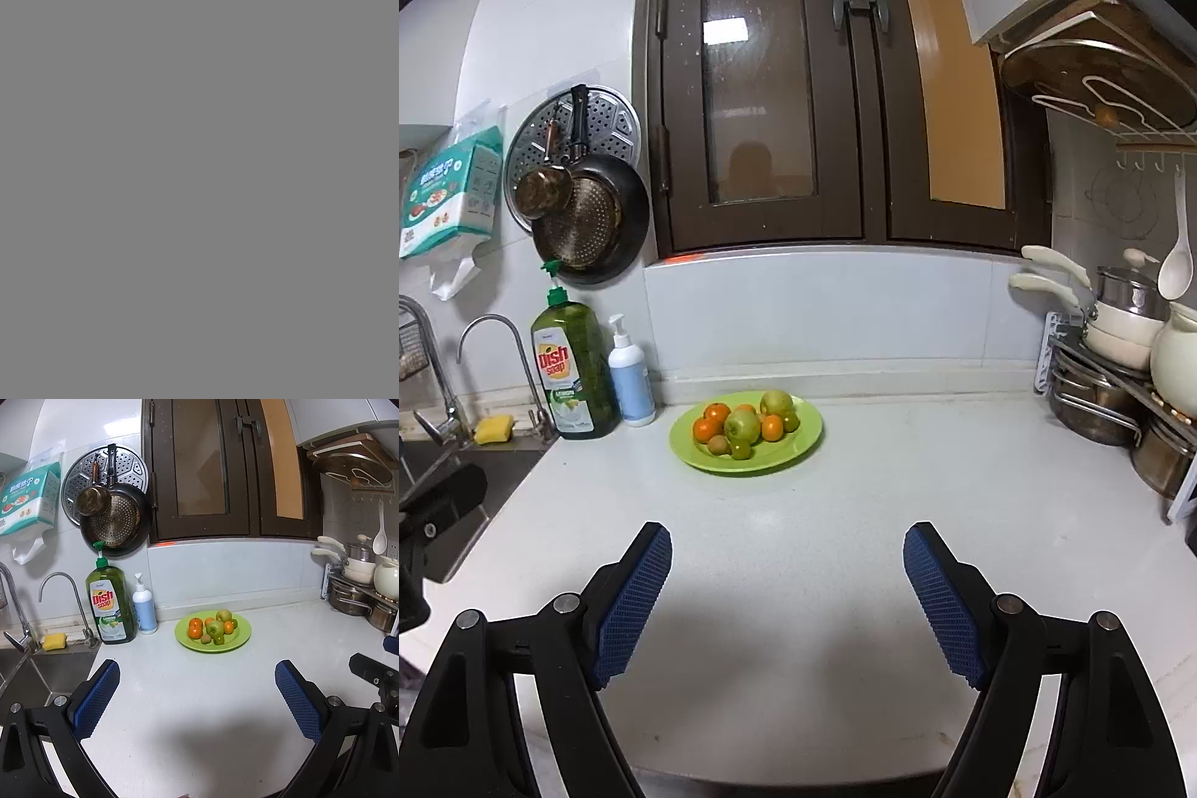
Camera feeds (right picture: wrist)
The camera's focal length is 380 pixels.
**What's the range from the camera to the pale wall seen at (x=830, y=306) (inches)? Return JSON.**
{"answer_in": 23.9}

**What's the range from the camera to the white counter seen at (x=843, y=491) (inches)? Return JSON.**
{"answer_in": 17.2}

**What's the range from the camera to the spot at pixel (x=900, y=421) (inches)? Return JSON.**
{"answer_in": 22.8}

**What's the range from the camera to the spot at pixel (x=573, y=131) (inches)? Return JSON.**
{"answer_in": 16.8}

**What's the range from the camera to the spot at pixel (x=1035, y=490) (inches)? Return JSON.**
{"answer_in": 16.0}

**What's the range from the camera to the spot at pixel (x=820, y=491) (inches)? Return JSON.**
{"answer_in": 17.1}

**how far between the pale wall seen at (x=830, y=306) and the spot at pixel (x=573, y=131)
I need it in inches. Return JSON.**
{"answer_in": 21.4}

